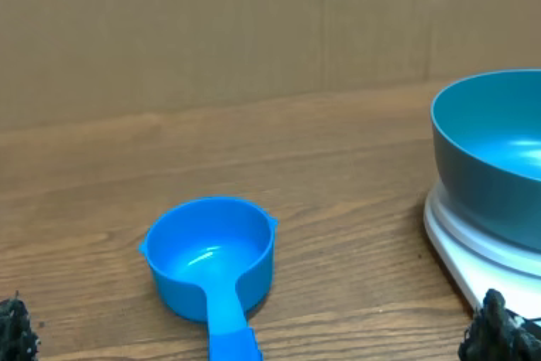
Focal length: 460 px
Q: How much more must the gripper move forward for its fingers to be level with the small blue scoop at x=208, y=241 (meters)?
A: 0.219 m.
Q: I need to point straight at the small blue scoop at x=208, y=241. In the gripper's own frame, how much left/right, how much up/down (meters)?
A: Left: 0.038 m, down: 0.136 m.
